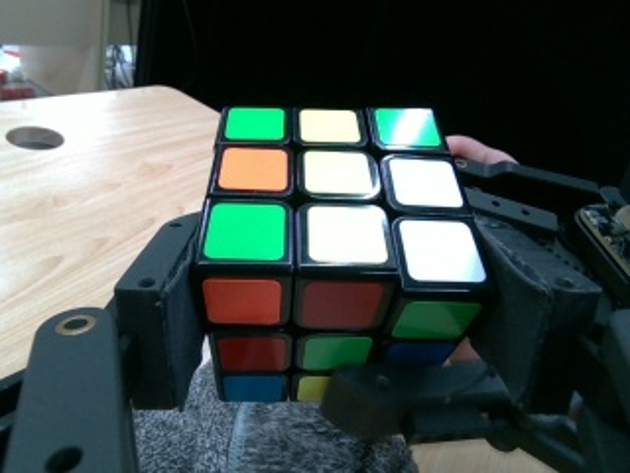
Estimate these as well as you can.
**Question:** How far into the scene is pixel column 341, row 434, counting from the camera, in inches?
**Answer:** 8.1 in

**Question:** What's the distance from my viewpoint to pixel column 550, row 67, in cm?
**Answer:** 92.8 cm

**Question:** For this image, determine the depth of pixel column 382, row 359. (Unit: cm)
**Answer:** 9.7 cm

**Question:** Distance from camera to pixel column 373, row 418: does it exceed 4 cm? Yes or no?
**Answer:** yes

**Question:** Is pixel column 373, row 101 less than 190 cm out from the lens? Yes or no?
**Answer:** yes

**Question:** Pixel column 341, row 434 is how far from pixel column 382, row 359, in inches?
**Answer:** 5.0 in

